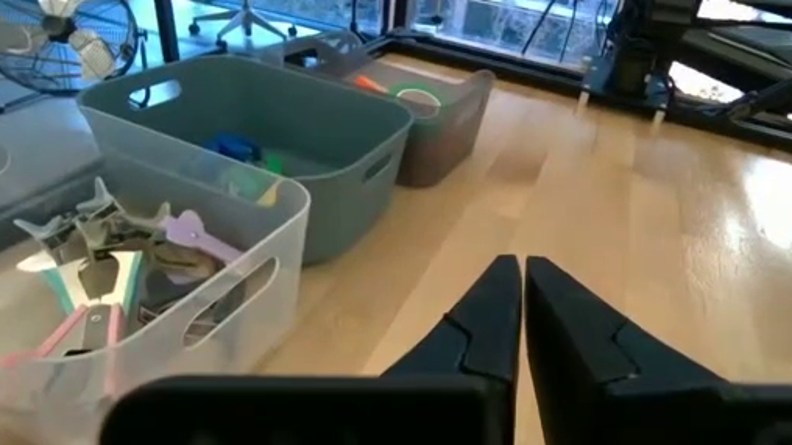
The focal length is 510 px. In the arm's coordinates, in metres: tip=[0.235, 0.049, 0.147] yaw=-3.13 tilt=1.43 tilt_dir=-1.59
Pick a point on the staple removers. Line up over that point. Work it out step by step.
Staple removers: pixel (102, 270)
Where the gripper would land: below the image
Offset right in the image ≈ -0.187 m
Offset up in the image ≈ 0.126 m
Image right, in the arm's axes = (cos(yaw), sin(yaw)) = (cos(-3.13), sin(-3.13)) = (-1.000, -0.012)
Image up, in the arm's axes = (-sin(yaw), cos(yaw)) = (0.012, -1.000)
Move = offset right * image right + offset up * image up = -0.187 * (-1.000, -0.012) + 0.126 * (0.012, -1.000) = (0.189, -0.124) m
Goal = tip + move = (0.235, 0.049) + (0.189, -0.124) = (0.424, -0.075) m
Distance to move = sqrt(0.189^2 + (-0.124)^2) = 0.226 m
Lined up already (within 0.02 m)? 0.226 >= 0.02, so no
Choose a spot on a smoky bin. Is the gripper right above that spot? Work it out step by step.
Smoky bin: pixel (454, 122)
Where the gripper would land: below the image
Offset right in the image ≈ -0.009 m
Offset up in the image ≈ 0.331 m
Image right, in the arm's axes = (cos(yaw), sin(yaw)) = (cos(-3.13), sin(-3.13)) = (-1.000, -0.012)
Image up, in the arm's axes = (-sin(yaw), cos(yaw)) = (0.012, -1.000)
Move = offset right * image right + offset up * image up = -0.009 * (-1.000, -0.012) + 0.331 * (0.012, -1.000) = (0.013, -0.331) m
Goal = tip + move = (0.235, 0.049) + (0.013, -0.331) = (0.248, -0.282) m
Distance to move = sqrt(0.013^2 + (-0.331)^2) = 0.331 m
Lined up (within 0.02 m)? 0.331 >= 0.02, so no
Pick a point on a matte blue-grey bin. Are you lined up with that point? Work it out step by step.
Matte blue-grey bin: pixel (318, 160)
Where the gripper would land: below the image
Offset right in the image ≈ -0.120 m
Offset up in the image ≈ 0.312 m
Image right, in the arm's axes = (cos(yaw), sin(yaw)) = (cos(-3.13), sin(-3.13)) = (-1.000, -0.012)
Image up, in the arm's axes = (-sin(yaw), cos(yaw)) = (0.012, -1.000)
Move = offset right * image right + offset up * image up = -0.120 * (-1.000, -0.012) + 0.312 * (0.012, -1.000) = (0.124, -0.311) m
Goal = tip + move = (0.235, 0.049) + (0.124, -0.311) = (0.359, -0.262) m
Distance to move = sqrt(0.124^2 + (-0.311)^2) = 0.335 m
Lined up (within 0.02 m)? 0.335 >= 0.02, so no
